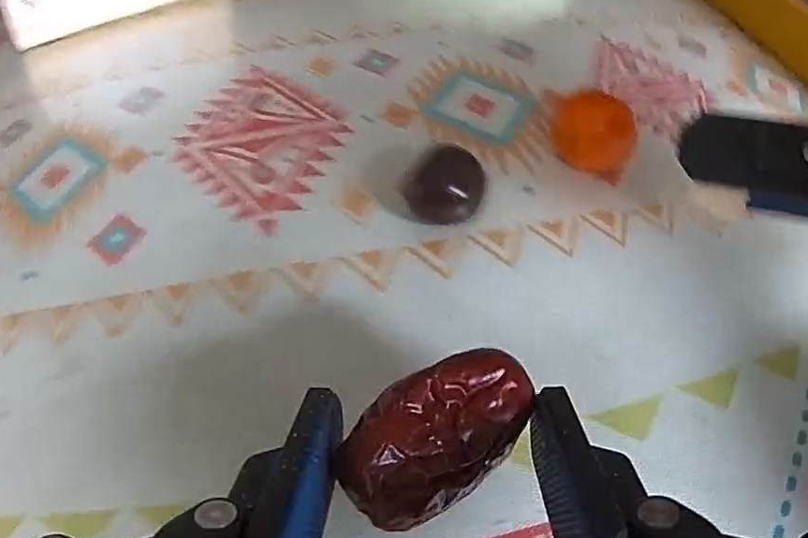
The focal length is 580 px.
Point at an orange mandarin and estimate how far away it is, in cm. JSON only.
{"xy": [591, 127], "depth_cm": 19.8}
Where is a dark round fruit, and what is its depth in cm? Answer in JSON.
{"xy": [444, 182], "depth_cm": 17.8}
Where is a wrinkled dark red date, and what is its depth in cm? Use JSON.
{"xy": [433, 446], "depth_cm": 10.4}
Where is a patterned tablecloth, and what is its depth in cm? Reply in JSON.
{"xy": [251, 297], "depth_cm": 17.0}
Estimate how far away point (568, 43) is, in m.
0.289
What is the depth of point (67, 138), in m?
0.219
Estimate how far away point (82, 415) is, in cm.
13.8
